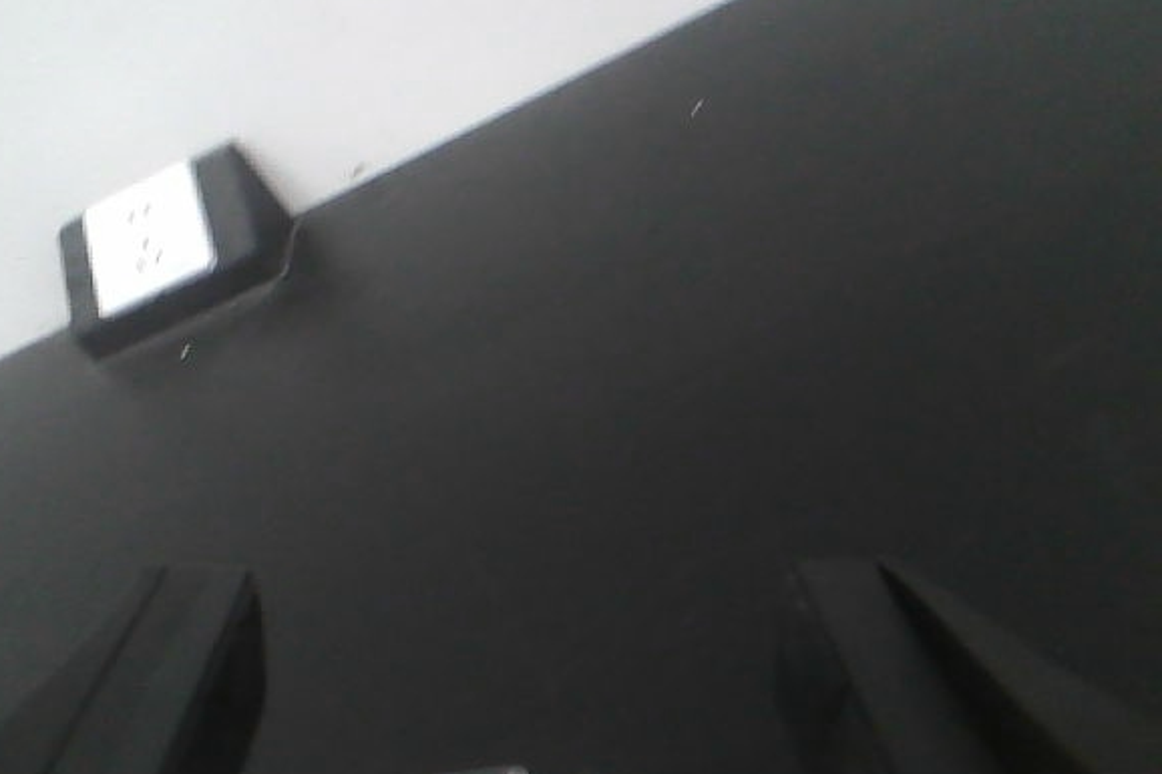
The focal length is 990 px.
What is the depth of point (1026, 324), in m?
0.324
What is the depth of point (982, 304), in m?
0.339
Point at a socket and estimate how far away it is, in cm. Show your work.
Location: (194, 232)
Edges: (70, 292), (274, 198)
Size in pixels = sqrt((274 - 70)^2 + (292 - 198)^2) = 225 px
Actual size ≈ 14.5 cm
Distance from the camera = focal length * actual size / size in pixels = 990 * 14.5 / 225 = 63.8 cm
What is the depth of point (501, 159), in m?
0.600
